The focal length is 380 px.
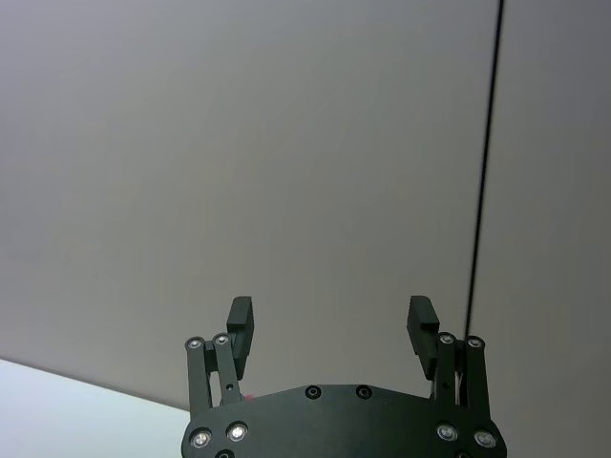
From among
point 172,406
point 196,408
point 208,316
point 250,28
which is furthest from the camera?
point 172,406

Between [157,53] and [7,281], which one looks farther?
[7,281]

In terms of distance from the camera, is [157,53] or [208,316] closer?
[157,53]

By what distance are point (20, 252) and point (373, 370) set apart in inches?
18.91

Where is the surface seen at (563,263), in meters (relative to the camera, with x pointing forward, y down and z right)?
(0.291, 0.027, 0.200)

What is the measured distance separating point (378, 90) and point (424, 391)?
0.277 m

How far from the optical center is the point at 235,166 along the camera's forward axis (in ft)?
1.201

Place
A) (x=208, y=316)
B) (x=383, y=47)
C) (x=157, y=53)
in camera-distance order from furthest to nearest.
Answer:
(x=208, y=316) > (x=157, y=53) > (x=383, y=47)

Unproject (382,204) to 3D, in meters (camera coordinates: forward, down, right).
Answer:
(0.327, -0.021, 0.065)

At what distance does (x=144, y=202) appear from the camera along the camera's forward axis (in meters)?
0.412

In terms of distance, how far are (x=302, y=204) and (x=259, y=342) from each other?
16.0 centimetres

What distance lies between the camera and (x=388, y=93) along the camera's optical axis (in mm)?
306

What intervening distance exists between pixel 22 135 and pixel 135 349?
0.967 ft

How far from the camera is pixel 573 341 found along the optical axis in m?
0.300

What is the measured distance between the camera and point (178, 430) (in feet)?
1.390

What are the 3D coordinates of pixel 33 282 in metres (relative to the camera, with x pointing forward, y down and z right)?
(0.503, 0.073, -0.370)

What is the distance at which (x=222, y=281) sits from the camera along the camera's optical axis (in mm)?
401

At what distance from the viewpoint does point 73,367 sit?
516 mm

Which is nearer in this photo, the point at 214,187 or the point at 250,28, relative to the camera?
the point at 250,28

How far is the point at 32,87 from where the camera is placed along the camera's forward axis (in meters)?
0.428

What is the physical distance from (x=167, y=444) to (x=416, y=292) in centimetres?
31.4

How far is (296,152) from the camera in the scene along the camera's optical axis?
1.124 feet

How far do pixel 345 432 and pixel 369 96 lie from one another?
0.269m
